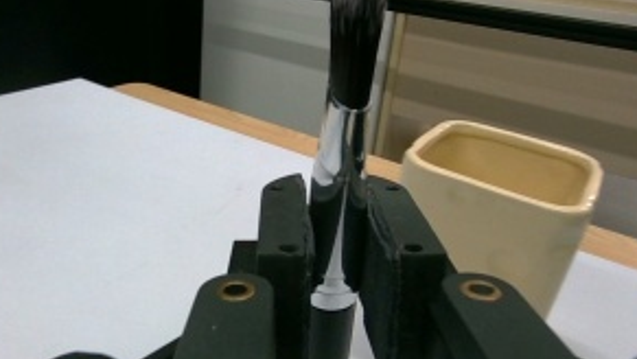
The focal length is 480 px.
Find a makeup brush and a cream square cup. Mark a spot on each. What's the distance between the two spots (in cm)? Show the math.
Makeup brush: at (331, 349), depth ~ 9.2 cm
Cream square cup: at (482, 165), depth ~ 26.9 cm
Gap across the image ~ 11.0 cm
Depth gap = 26.9 - 9.2 = 17.7 cm
Straight-line distance = sqrt(gap across the image**2 + depth gap**2) = sqrt(11.0**2 + 17.7**2) = 20.8 cm
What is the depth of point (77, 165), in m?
0.42
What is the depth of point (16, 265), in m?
0.29
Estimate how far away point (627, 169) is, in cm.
122.2
